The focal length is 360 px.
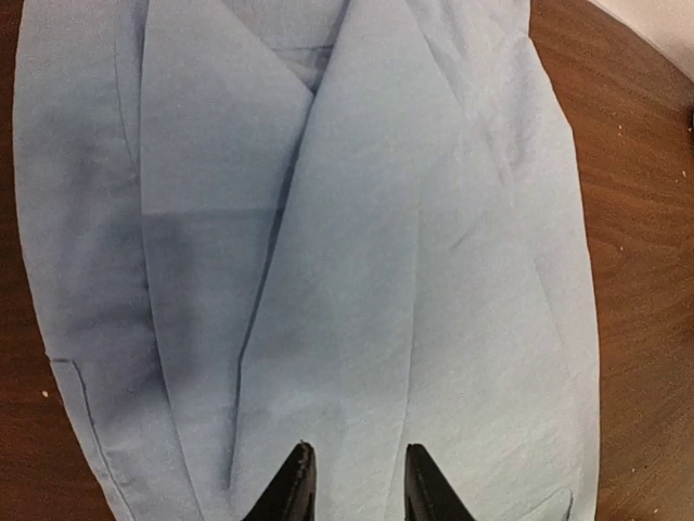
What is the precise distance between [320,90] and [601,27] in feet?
0.97

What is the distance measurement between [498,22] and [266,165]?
155mm

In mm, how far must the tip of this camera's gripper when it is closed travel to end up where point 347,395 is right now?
41

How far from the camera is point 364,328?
13.5 centimetres

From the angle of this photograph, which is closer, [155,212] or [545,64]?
[155,212]

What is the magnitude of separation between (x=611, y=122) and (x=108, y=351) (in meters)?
0.33

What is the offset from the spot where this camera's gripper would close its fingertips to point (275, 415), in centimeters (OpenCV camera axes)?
(-3.1, 0.0, 3.3)

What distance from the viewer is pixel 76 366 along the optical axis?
0.11 metres

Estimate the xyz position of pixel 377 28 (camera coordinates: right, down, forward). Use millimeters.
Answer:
(9, -105, 134)

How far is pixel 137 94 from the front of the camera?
11.4 cm

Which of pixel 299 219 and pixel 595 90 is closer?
pixel 299 219

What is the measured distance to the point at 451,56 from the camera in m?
0.15

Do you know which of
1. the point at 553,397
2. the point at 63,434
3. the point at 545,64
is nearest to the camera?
the point at 63,434

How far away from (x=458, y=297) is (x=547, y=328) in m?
0.06

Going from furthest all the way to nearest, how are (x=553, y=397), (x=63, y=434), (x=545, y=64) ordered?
(x=545, y=64)
(x=553, y=397)
(x=63, y=434)

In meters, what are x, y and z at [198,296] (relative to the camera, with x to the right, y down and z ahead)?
(-0.054, 0.009, 0.118)

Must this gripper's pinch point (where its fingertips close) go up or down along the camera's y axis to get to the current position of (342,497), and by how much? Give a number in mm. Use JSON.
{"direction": "down", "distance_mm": 41}

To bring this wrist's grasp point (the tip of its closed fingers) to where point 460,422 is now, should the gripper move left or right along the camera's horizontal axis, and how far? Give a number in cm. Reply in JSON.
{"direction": "right", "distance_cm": 4.4}

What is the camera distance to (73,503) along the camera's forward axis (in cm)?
10.4

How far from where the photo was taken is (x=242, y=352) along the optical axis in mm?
122

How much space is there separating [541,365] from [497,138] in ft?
0.38

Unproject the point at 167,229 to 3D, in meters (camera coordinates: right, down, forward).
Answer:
(-0.066, -0.015, 0.116)

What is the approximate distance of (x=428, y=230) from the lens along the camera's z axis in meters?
0.14

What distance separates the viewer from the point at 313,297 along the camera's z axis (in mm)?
129

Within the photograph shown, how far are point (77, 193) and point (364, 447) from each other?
0.493 feet

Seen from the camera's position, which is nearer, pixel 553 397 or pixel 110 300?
pixel 110 300

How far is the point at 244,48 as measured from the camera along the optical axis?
0.12 metres
